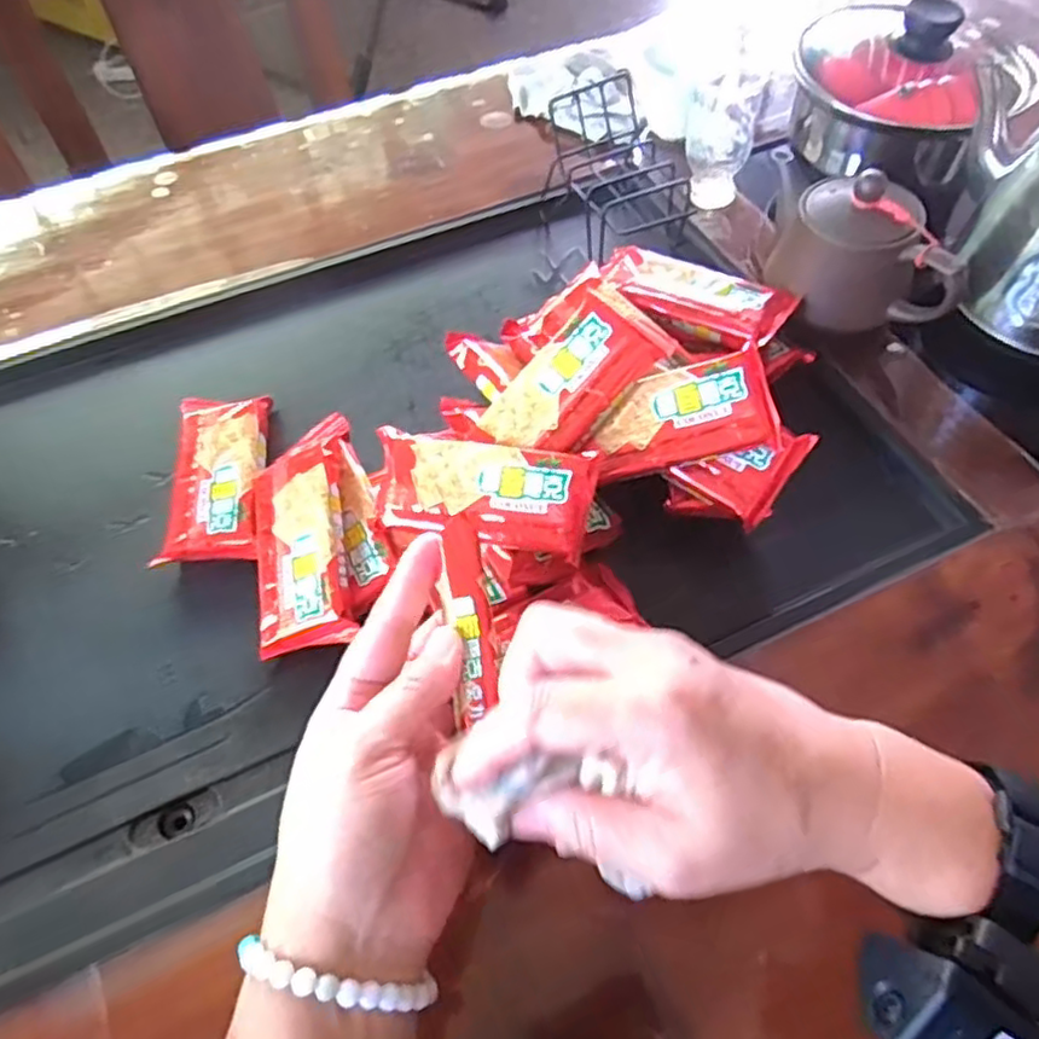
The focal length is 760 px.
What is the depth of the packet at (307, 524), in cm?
41.8
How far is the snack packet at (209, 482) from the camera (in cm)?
45.8
